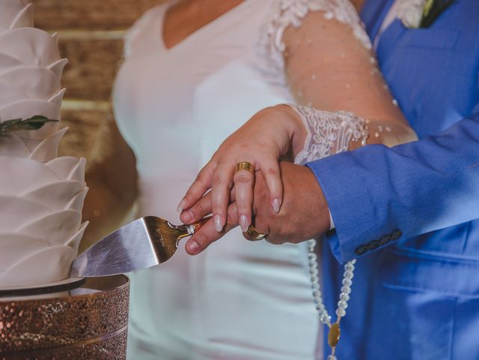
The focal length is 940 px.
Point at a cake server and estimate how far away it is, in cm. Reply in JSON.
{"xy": [133, 247], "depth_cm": 103.3}
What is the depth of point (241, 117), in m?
1.506
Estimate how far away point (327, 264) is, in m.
1.478
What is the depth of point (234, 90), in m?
1.509
